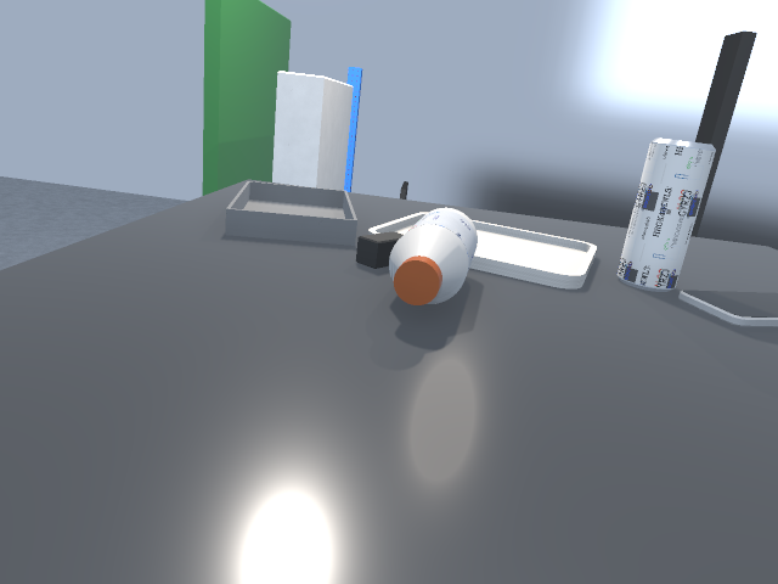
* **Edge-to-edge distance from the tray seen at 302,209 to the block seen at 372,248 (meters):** 0.04
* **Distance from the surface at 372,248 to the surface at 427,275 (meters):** 0.13
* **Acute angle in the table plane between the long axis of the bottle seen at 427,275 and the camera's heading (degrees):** 11
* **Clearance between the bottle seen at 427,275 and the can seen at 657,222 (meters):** 0.15
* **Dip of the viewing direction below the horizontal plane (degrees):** 18
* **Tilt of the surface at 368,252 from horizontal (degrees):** 90
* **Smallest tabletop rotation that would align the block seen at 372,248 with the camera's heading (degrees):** 38
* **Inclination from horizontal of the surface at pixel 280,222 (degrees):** 90
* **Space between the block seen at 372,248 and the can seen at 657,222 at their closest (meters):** 0.20
